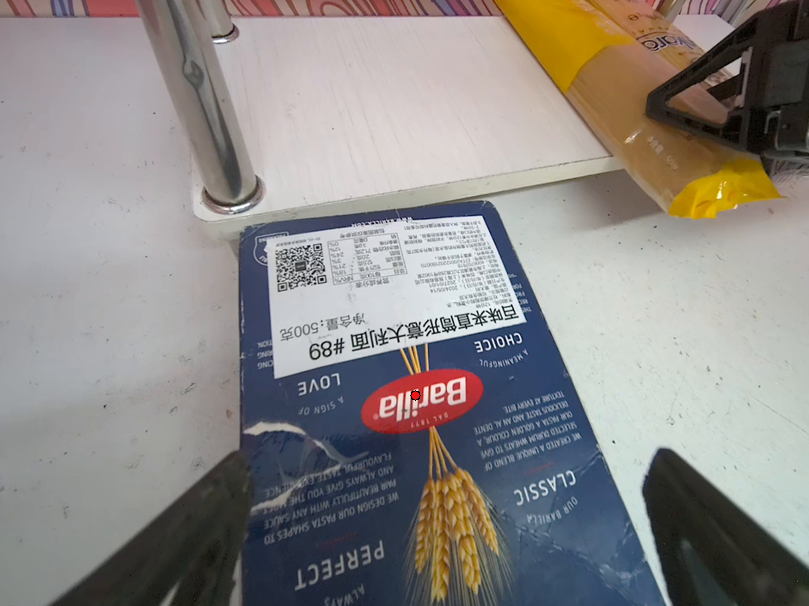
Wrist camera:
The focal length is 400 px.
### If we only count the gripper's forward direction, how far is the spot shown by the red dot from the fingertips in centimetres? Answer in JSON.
{"result_cm": 5.8}

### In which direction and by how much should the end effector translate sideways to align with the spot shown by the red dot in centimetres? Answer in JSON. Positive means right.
{"right_cm": -1.2}

